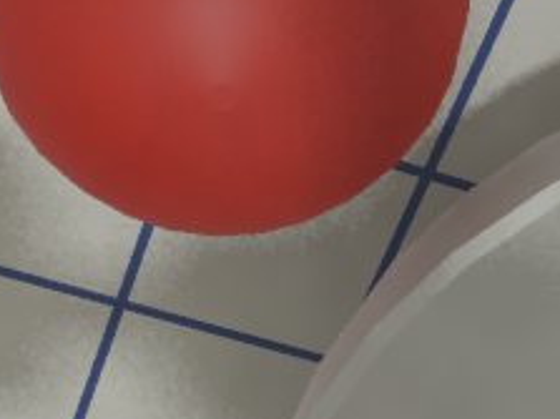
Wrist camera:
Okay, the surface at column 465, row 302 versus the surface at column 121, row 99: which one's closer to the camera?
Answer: the surface at column 121, row 99
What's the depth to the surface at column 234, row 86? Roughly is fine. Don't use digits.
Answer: sixteen centimetres
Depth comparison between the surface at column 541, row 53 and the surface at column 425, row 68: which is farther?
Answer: the surface at column 541, row 53
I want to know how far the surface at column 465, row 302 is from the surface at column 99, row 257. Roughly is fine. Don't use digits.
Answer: seven centimetres
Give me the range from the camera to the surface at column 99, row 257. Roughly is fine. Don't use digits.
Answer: twenty-five centimetres
